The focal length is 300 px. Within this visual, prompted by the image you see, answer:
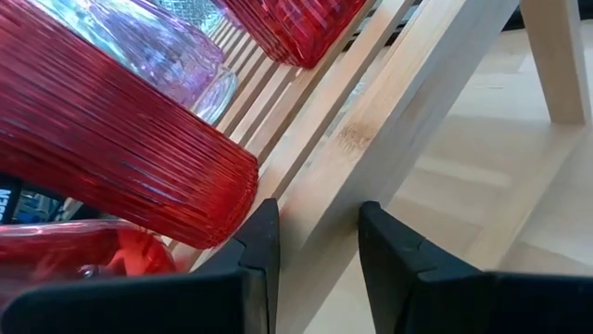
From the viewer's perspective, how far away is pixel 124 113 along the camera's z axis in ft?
0.36

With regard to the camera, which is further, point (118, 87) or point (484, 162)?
point (484, 162)

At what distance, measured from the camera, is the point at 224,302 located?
41 millimetres

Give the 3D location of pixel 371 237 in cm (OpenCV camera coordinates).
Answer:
(2.0, 1.9, 8.1)

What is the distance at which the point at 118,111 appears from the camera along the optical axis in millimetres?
109

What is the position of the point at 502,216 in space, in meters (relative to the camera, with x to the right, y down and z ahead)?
(0.149, 0.036, 0.213)

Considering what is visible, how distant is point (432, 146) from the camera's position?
0.28 metres

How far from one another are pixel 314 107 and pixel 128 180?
8.3 centimetres

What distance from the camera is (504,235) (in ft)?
0.68

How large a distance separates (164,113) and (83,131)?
28 mm

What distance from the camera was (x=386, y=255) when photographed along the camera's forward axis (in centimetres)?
7.0

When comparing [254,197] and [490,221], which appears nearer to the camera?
[254,197]

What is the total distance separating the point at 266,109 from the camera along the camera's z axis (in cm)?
17.3

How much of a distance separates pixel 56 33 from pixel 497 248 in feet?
0.86

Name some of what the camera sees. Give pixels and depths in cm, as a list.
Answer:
- red ribbed vase (120, 130): 11.1 cm

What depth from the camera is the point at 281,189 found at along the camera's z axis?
12.7 centimetres

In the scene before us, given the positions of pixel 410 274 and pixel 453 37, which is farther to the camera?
pixel 453 37

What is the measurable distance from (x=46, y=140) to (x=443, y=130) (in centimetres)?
29.0
